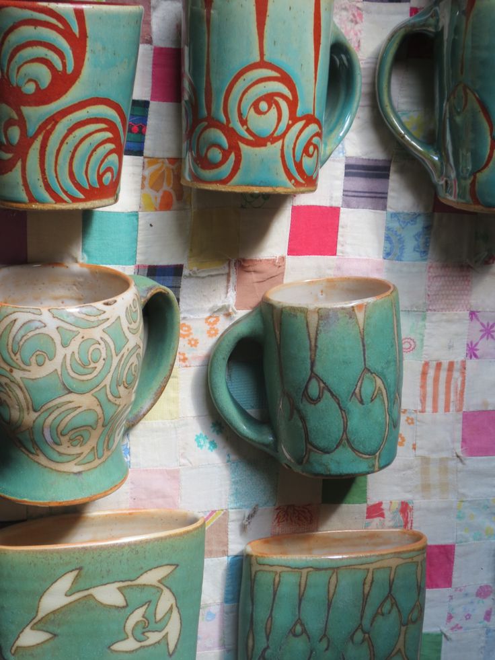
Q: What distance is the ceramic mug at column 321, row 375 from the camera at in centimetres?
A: Measured from the camera, the ceramic mug at column 321, row 375 is 75.7 cm away.
